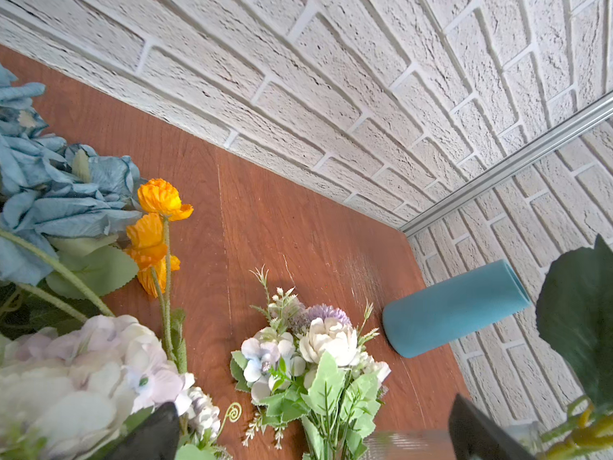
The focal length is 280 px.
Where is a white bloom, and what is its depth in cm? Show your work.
Location: (332, 338)
Opposite edges: (300, 337), (357, 344)
Apparent size = √((357 - 300)² + (344 - 337)²) = 57 px
True size ≈ 5.3 cm
Distance from the camera = focal length · true size / apparent size = 280 · 5.3 / 57 = 26.0 cm
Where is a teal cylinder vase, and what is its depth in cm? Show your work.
Location: (468, 302)
Opposite edges: (386, 336), (519, 281)
Apparent size = √((519 - 386)² + (336 - 281)²) = 144 px
True size ≈ 21.6 cm
Distance from the camera = focal length · true size / apparent size = 280 · 21.6 / 144 = 42.0 cm
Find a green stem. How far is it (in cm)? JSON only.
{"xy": [71, 276], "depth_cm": 16.8}
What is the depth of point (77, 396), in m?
0.108
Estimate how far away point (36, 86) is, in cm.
16.2
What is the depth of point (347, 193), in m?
0.644
